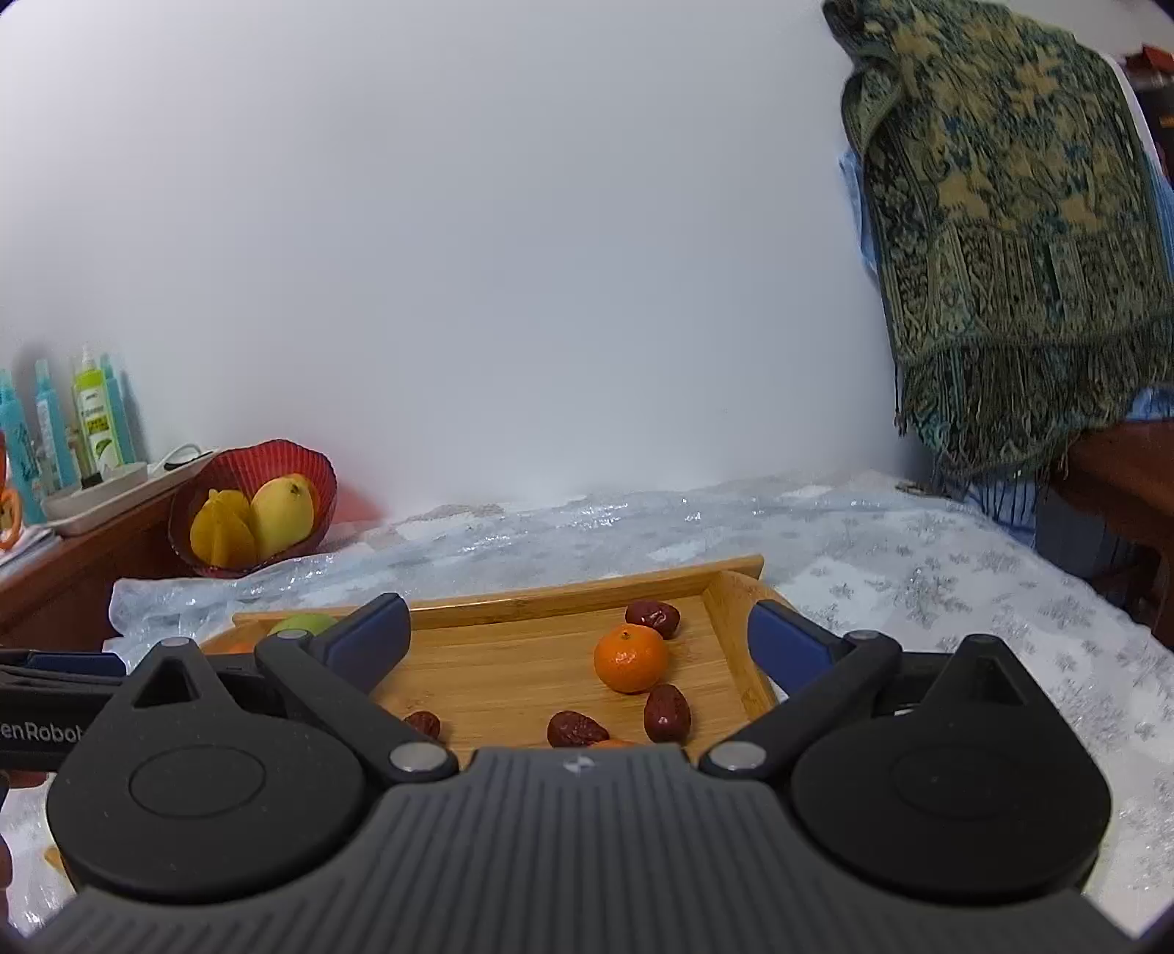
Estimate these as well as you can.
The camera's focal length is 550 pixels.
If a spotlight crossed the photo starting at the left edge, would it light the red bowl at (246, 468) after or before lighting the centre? before
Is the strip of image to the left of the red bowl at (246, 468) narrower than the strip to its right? yes
